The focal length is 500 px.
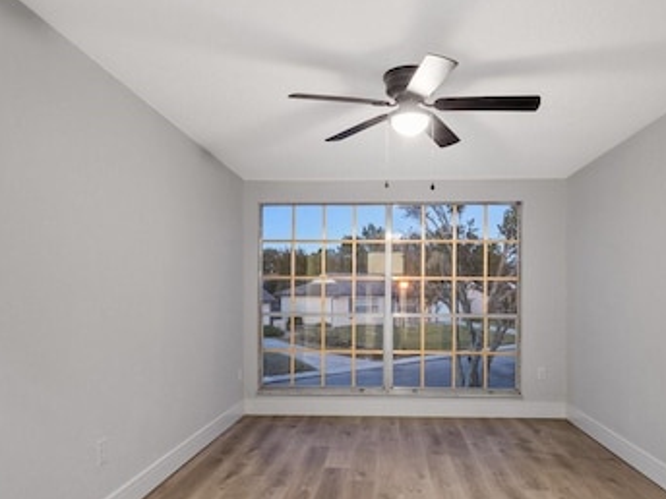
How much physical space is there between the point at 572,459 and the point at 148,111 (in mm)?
3818

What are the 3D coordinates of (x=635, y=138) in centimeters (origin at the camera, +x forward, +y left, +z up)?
(356, -222, 80)

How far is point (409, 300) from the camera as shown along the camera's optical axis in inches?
203

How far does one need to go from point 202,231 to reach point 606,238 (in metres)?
3.32

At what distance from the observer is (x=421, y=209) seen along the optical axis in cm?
523

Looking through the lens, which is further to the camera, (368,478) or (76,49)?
(368,478)

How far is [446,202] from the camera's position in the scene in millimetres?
5046

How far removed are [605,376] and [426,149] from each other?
7.83 ft

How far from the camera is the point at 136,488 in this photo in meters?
2.86

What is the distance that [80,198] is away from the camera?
100.0 inches

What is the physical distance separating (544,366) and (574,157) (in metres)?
2.05

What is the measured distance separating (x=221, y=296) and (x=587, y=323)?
10.9 feet

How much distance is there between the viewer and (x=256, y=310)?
5.15m

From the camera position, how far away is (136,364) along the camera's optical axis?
299 centimetres

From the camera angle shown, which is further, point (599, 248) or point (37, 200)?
point (599, 248)

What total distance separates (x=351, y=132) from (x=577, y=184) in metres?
2.80

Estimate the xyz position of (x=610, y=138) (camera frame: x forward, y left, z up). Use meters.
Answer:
(3.68, -2.10, 0.82)

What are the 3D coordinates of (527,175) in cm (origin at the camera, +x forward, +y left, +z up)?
(479, -191, 70)

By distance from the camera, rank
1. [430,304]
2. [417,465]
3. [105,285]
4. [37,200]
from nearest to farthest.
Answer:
1. [37,200]
2. [105,285]
3. [417,465]
4. [430,304]

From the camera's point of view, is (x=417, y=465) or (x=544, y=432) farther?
(x=544, y=432)

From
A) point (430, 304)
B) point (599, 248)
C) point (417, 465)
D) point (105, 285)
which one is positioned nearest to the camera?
point (105, 285)

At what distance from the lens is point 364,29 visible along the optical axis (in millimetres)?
2283

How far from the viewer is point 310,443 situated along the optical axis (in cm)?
398
